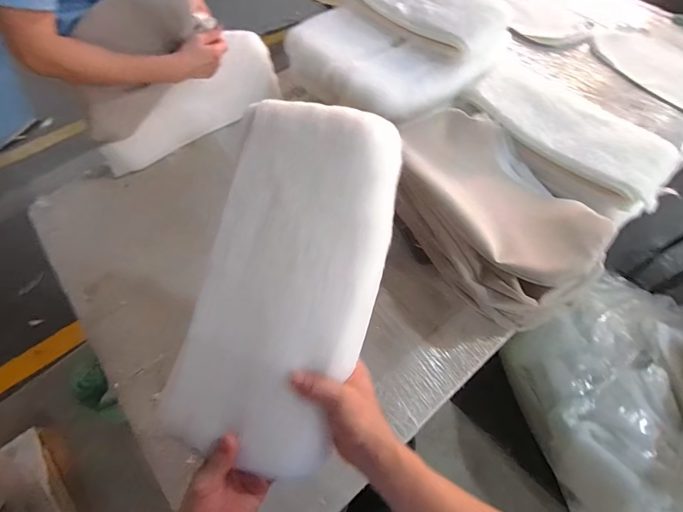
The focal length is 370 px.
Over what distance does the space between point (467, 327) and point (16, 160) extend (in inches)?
98.95

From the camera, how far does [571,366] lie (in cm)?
106.0

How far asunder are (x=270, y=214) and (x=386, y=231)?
14.4cm

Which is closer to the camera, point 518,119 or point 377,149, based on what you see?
point 377,149

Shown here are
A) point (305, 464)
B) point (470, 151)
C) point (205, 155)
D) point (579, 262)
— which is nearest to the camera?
point (305, 464)

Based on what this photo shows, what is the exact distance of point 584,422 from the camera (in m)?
1.013

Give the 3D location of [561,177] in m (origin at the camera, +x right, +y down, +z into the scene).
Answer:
(0.489, -0.175, 0.816)

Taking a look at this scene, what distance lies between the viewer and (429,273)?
802mm

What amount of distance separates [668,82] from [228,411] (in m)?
1.534

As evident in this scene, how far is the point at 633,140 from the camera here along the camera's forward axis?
2.597 feet

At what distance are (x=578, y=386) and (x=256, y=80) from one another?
1.218m

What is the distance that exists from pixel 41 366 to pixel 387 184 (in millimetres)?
1759

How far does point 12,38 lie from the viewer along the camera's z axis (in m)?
0.703

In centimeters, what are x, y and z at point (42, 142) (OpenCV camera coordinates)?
(-169.7, -64.4, 208.2)

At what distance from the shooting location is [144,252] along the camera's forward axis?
812mm

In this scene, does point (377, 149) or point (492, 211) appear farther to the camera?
point (492, 211)

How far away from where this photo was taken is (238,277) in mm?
445

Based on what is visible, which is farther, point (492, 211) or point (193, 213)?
point (193, 213)

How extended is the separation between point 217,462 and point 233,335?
141 millimetres

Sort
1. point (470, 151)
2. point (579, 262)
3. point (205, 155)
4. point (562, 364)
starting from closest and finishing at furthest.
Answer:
point (579, 262) → point (470, 151) → point (205, 155) → point (562, 364)

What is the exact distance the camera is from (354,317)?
440mm

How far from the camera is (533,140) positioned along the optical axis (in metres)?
0.832

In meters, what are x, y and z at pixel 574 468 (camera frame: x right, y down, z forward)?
(0.647, 0.590, 1.018)
